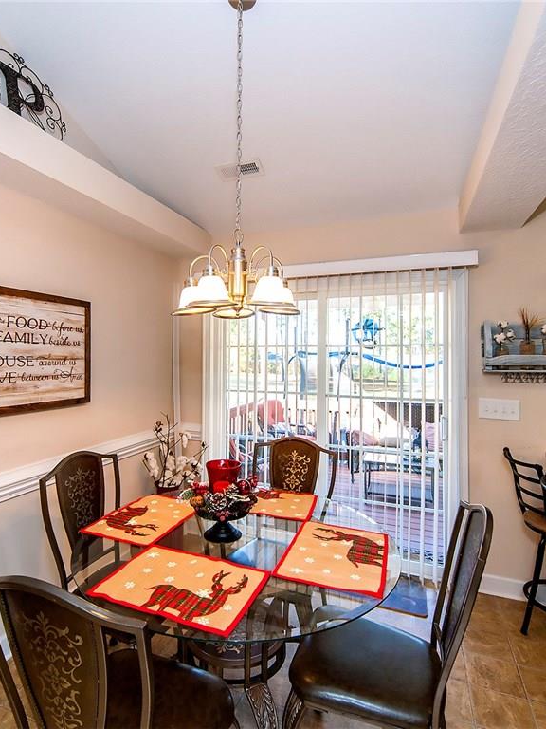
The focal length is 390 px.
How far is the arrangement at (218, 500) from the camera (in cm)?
157.7
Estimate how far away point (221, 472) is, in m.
1.502
